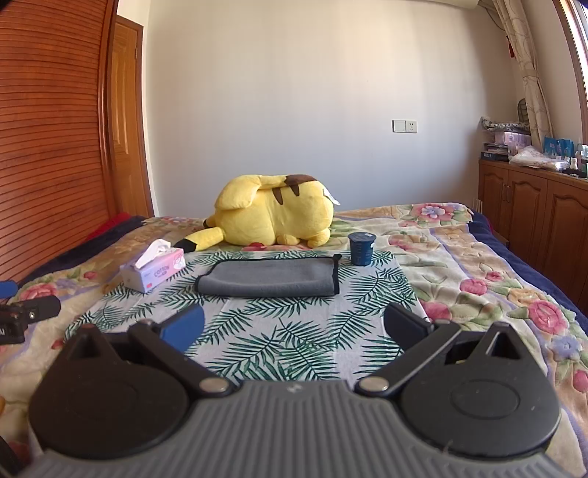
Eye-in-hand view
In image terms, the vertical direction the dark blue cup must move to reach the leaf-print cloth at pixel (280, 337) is down.
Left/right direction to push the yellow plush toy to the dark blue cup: right.
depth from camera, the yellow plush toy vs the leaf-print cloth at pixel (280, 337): farther
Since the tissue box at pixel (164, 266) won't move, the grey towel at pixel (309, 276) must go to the left in the image to meet it.
